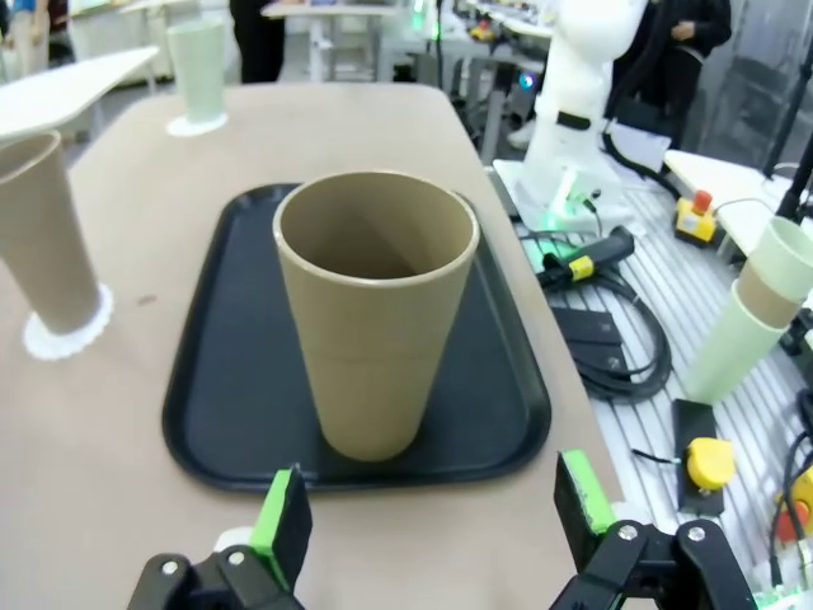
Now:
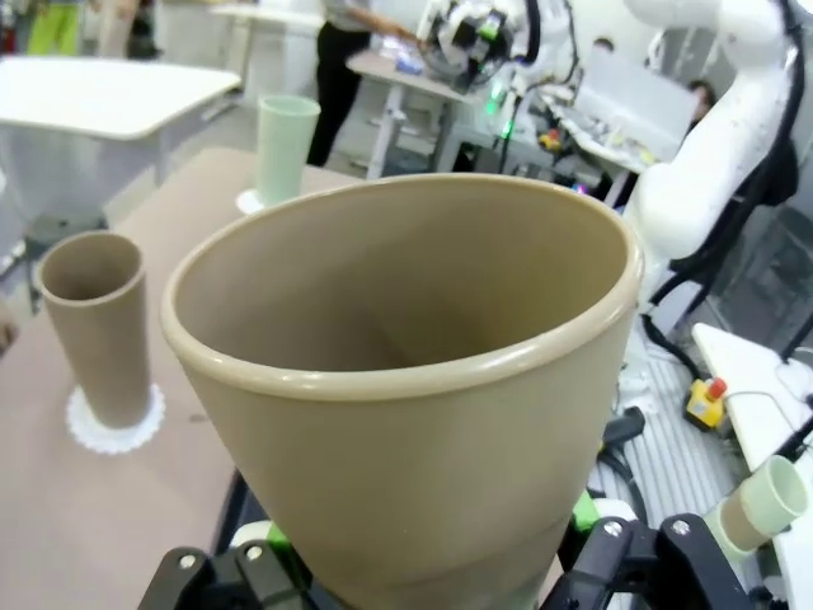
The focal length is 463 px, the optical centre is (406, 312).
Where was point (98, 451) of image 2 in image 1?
[54, 358]
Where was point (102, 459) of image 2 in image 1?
[60, 364]
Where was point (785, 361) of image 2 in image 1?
[769, 177]
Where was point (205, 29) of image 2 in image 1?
[122, 33]
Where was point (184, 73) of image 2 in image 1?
[104, 60]
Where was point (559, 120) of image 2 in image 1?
[487, 14]
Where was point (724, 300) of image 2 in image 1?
hidden
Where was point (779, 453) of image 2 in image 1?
[779, 214]
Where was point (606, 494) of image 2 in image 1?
[613, 315]
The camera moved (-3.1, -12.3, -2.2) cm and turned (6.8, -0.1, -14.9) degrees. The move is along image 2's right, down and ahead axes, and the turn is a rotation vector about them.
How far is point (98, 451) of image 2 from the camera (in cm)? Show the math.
Same point in image 1: (54, 358)
Lens distortion: too large to triangulate
Estimated depth: about 32.8 cm
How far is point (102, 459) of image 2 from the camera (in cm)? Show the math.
Same point in image 1: (60, 364)
Lens distortion: too large to triangulate
Estimated depth: about 32.5 cm
